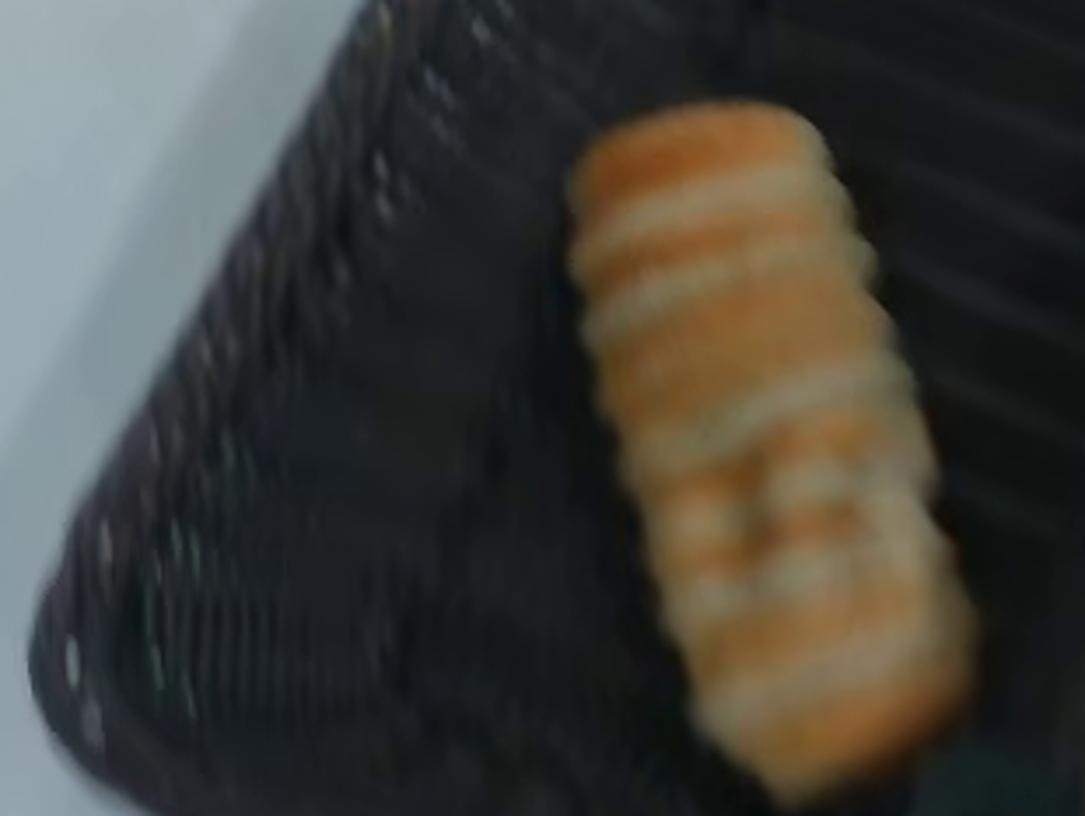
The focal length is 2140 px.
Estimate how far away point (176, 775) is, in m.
0.401
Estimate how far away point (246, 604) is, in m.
0.455
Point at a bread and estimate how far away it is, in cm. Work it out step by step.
Location: (768, 453)
Edge pixels: (674, 111), (869, 777)
Size in pixels = √((869 − 674)² + (777 − 111)²) = 694 px
True size ≈ 15.2 cm
Distance from the camera = focal length × true size / size in pixels = 2140 × 15.2 / 694 = 46.9 cm
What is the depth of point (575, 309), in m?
0.515
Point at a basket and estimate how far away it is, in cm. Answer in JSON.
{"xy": [379, 527], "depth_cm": 49.0}
